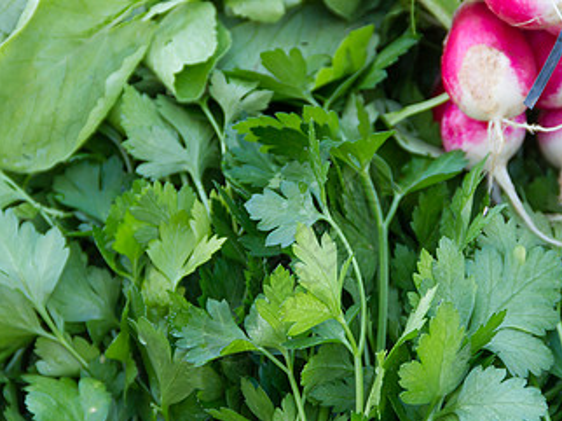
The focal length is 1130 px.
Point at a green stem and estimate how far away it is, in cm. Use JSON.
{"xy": [379, 257], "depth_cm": 34.0}
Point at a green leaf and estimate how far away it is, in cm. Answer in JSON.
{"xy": [519, 301], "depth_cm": 31.5}
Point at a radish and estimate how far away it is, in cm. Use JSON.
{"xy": [496, 152], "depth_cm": 36.4}
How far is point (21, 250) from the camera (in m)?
0.349
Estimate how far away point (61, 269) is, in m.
0.350
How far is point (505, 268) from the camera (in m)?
0.320
